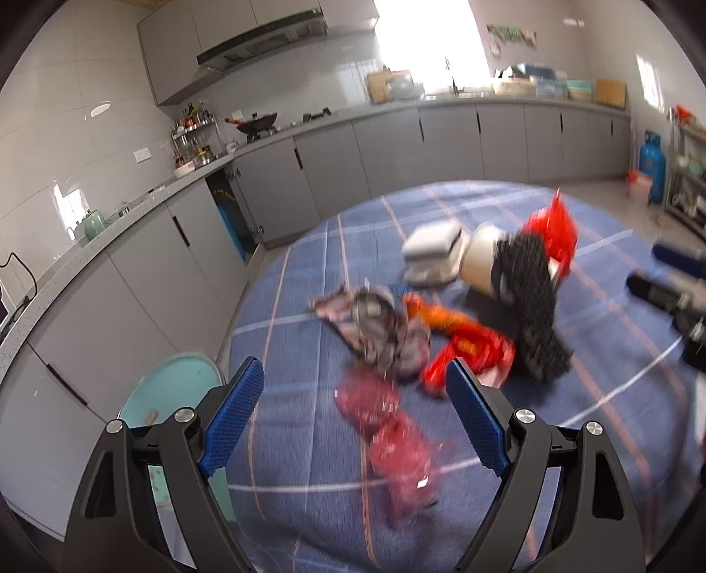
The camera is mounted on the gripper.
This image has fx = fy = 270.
lens-to-point column 550, row 353 distance (cm) = 14
measured distance the teal trash bin at column 172, row 388 to point column 318, row 305 (cm) = 27
estimated depth of point column 223, row 91 (cm) = 162
the teal trash bin at column 172, row 388 observed depth (cm) = 33
camera-to-point column 424, row 313 distance (cm) = 24
measured depth of point column 311, row 302 (cm) = 31
camera range to point column 318, row 305 (cm) = 30
point column 388, row 354 distance to camera (cm) = 20
